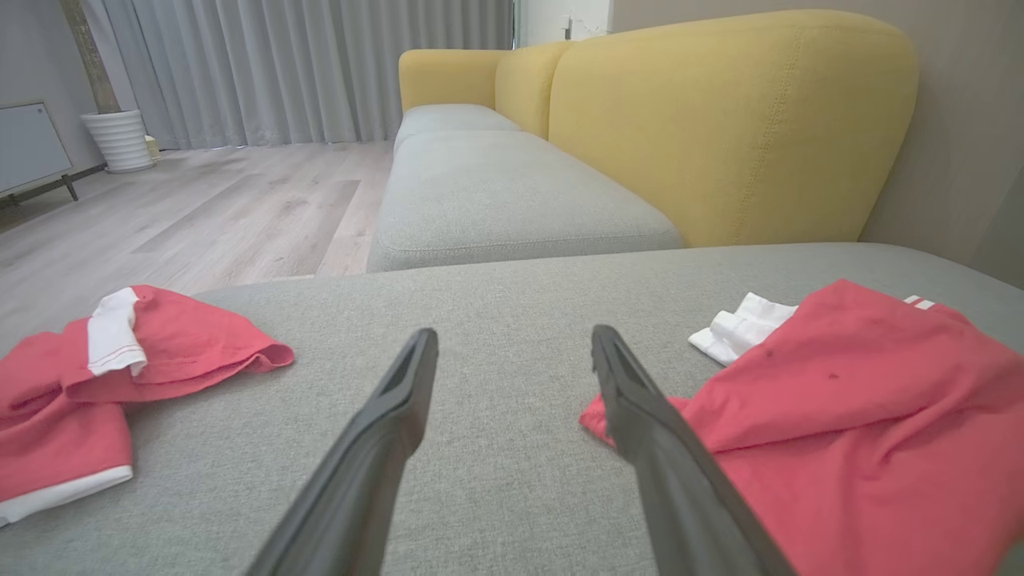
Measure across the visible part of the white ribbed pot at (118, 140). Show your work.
Physical size ≈ 28.4 cm
Edge pixels: (98, 146), (144, 134)
Size in the image = √((144 − 98)² + (146 − 134)²) = 48 px
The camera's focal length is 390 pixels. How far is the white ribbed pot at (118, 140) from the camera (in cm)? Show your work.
Depth = focal length × physical size / size in the image = 390 × 28.4 / 48 = 230.8 cm
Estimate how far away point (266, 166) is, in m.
2.595
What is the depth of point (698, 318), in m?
0.352
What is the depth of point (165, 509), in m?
0.205
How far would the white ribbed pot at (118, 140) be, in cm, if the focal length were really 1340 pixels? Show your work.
Depth = focal length × physical size / size in the image = 1340 × 28.4 / 48 = 792.8 cm
